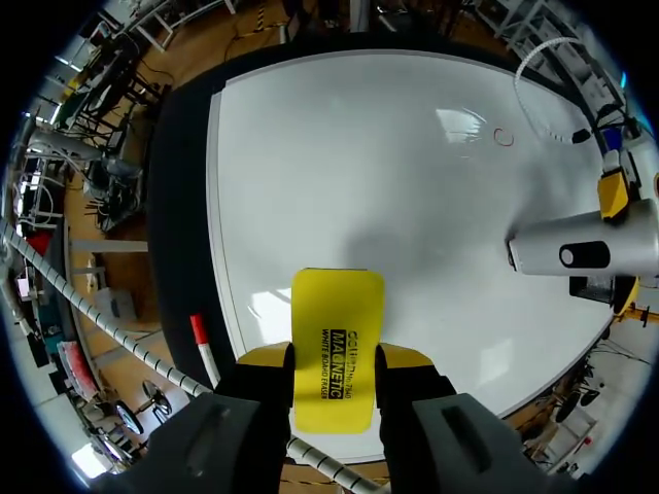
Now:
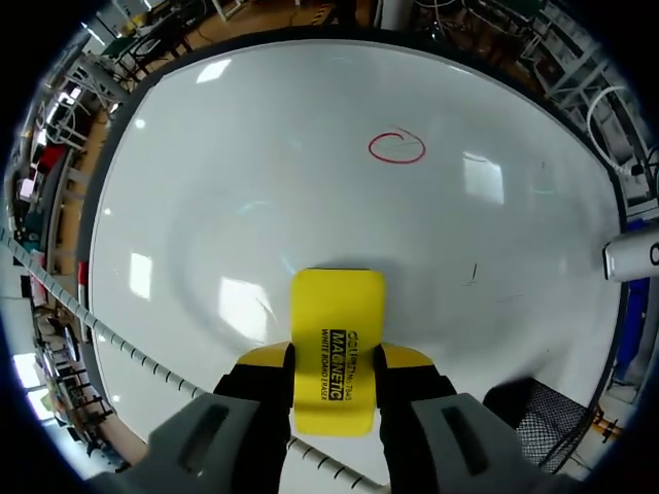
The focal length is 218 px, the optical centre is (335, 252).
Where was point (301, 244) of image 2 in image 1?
[494, 196]
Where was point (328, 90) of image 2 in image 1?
[455, 99]
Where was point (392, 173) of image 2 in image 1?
[508, 152]
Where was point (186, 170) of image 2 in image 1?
[390, 160]
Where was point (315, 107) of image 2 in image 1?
[457, 112]
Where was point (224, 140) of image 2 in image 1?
[413, 135]
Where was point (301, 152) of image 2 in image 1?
[470, 144]
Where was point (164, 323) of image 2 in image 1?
[419, 294]
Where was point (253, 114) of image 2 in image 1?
[422, 115]
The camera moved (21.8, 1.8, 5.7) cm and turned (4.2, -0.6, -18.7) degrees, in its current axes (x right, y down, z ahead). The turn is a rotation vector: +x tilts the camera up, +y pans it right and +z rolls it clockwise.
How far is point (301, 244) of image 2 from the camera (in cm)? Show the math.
Match in image 1: (494, 196)
Lens distortion: too large to triangulate
Estimated depth ≈ 14.0 cm
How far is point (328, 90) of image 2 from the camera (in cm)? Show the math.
Match in image 1: (455, 99)
Lens distortion: too large to triangulate
Estimated depth ≈ 15.2 cm
